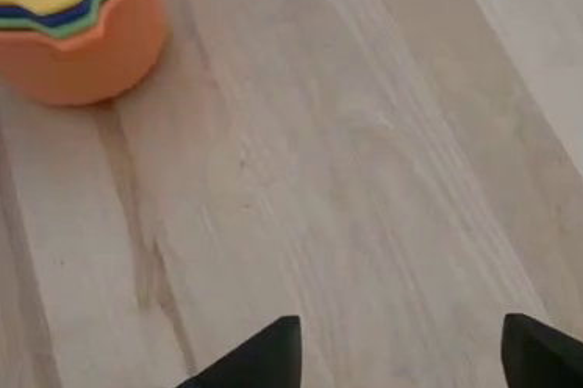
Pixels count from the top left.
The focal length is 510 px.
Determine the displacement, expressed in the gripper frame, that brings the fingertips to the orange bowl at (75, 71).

left by 11.5 centimeters, then up by 5.2 centimeters, then forward by 10.4 centimeters

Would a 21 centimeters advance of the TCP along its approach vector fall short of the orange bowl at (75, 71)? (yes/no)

no

